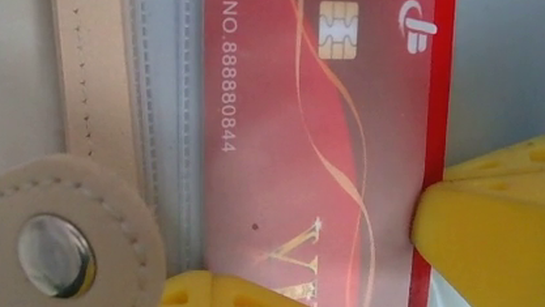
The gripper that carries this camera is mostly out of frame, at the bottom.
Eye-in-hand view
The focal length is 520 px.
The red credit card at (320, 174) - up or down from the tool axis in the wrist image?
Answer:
The gripper should go up.
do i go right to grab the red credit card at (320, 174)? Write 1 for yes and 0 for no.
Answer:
1
